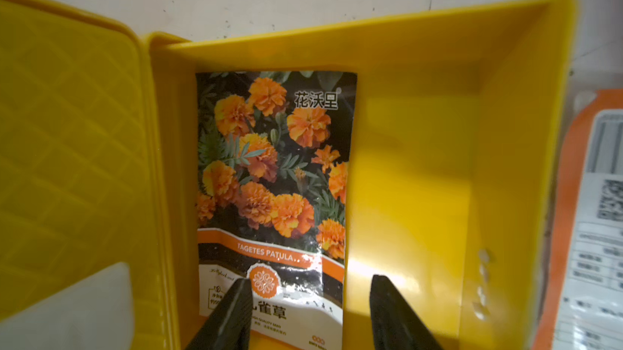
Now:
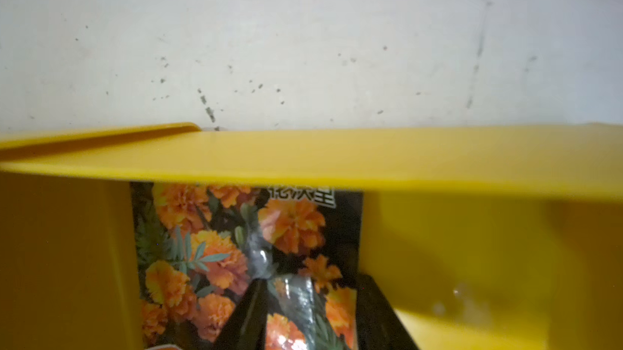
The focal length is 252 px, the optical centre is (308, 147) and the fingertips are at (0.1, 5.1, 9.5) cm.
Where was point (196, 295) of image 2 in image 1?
[239, 183]
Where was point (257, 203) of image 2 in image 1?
[287, 112]
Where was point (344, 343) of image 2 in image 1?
[340, 202]
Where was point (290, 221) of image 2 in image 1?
[307, 123]
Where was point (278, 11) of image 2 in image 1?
out of view
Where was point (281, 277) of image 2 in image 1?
[299, 165]
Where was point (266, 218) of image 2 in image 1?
[292, 122]
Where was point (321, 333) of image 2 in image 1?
[325, 203]
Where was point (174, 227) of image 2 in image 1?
[228, 133]
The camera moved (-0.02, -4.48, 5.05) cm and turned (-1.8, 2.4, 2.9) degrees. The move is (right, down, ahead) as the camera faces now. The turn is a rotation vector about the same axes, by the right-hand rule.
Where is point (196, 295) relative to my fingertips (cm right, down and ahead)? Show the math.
In image 1: (239, 183)
Lens distortion: small
With the camera's turn undone = (239, 183) rotated by (1.8, -2.4, -2.9) degrees = (230, 179)
Shift in y = 179 − 295 = -116 px
Pixels from centre = 179 − 147 = 32 px
Depth = (focal length × move down − pixels from centre × move ahead) / shift = (252 × (-4.48) − 32 × 5.05) / (-116) = (-1128.96 − 161.6) / (-116) = -1290.56 / (-116) = 11.1 cm
Right of the camera ≈ -5.0 cm
Down from the camera ≈ 6.1 cm
From the fingertips = (right, down, depth) − fingertips = (-5.0, 6.1, 11.1) − (0.1, 5.1, 9.5) = (-5.1, 1.0, 1.6) cm
Is that point where the fingertips would close? no
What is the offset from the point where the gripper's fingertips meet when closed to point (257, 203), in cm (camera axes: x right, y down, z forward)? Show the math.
In image 1: (287, 112)
Lens distortion: small
With the camera's turn undone = (287, 112) rotated by (1.8, -2.4, -2.9) degrees = (274, 105)
Shift in y = 105 − 203 = -98 px
Pixels from centre = 105 − 147 = -42 px
Depth = (focal length × move down − pixels from centre × move ahead) / shift = (252 × (-4.48) − (-42) × 5.05) / (-98) = (-1128.96 − (-212.1)) / (-98) = -916.86 / (-98) = 9.4 cm
Right of the camera ≈ -1.9 cm
Down from the camera ≈ 1.9 cm
From the fingertips = (right, down, depth) − fingertips = (-1.9, 1.9, 9.4) − (0.1, 5.1, 9.5) = (-2.0, -3.2, -0.1) cm
Is that point where the fingertips would close? no
